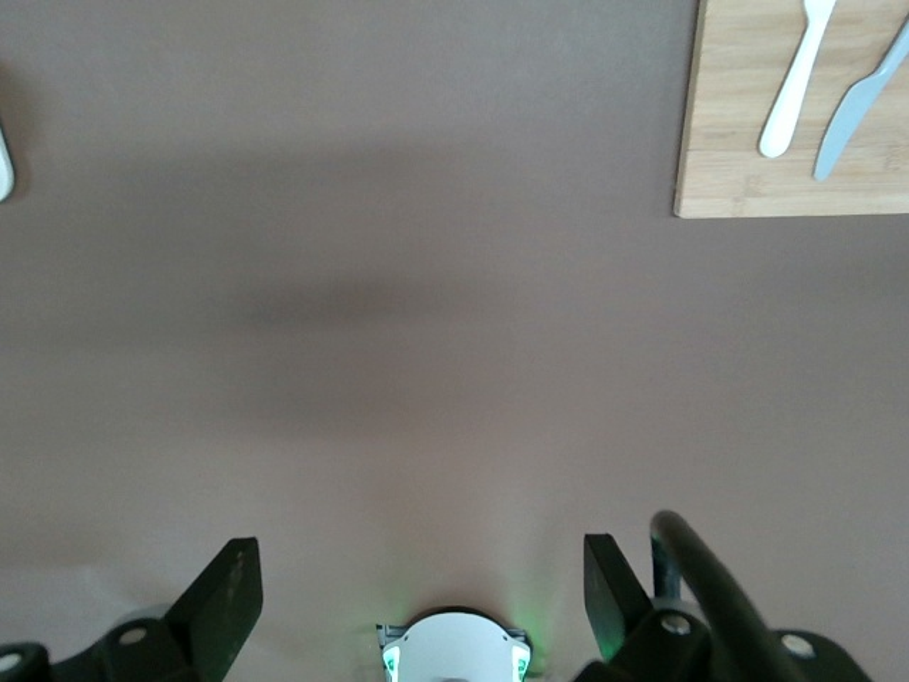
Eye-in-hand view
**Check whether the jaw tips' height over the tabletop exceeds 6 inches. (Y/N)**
Y

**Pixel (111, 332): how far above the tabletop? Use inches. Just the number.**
0.0

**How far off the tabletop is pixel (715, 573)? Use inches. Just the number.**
15.8

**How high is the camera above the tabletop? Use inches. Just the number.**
18.9

